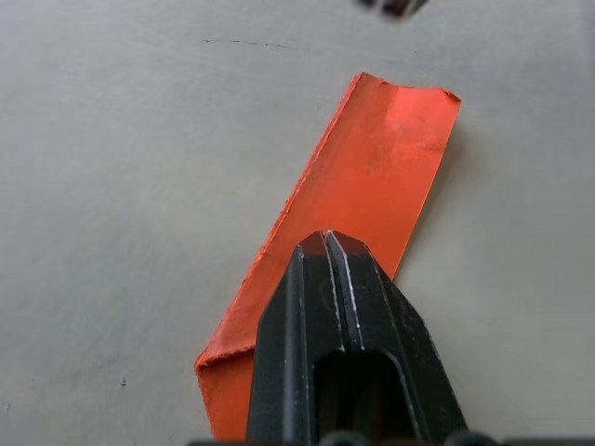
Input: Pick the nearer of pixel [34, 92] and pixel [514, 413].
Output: pixel [514, 413]
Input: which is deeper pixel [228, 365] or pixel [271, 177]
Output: pixel [271, 177]
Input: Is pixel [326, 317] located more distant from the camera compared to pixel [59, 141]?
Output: nope
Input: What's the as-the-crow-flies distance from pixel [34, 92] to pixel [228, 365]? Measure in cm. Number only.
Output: 11.7
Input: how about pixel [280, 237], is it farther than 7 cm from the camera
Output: yep
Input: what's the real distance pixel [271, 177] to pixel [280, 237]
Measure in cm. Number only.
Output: 2.1
